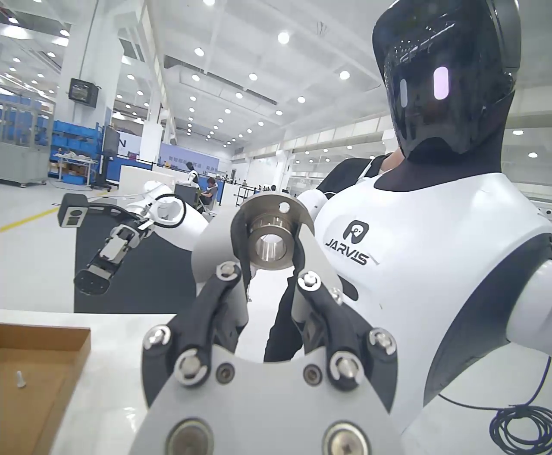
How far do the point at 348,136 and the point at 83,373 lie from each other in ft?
24.847

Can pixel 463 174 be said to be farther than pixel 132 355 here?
No

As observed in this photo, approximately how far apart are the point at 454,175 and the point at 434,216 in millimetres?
96

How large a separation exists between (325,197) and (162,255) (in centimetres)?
103.5

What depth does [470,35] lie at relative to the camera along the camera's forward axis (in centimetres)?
19.3

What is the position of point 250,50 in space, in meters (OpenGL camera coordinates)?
(-0.457, 4.367, -4.793)

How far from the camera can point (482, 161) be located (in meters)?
0.253

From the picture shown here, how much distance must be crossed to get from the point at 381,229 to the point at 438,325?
4.39 inches

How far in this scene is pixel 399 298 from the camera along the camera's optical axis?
0.689ft

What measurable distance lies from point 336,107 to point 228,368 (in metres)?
7.458

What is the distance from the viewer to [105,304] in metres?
1.132

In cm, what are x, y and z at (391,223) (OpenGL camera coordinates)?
(14.4, 0.8, -23.9)

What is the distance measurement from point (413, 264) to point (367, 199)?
0.376 ft

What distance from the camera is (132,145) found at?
6351mm

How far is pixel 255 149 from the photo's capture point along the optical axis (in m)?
7.680

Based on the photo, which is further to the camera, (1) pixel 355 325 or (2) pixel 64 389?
(2) pixel 64 389

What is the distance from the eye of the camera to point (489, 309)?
180 millimetres

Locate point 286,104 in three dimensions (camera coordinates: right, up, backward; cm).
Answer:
(56.2, 416.3, -670.7)

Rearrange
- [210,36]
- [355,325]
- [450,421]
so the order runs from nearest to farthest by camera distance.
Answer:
[355,325]
[450,421]
[210,36]

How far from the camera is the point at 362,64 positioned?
4.366 m

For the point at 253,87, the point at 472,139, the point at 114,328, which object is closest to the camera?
the point at 472,139

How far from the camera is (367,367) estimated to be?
65 millimetres
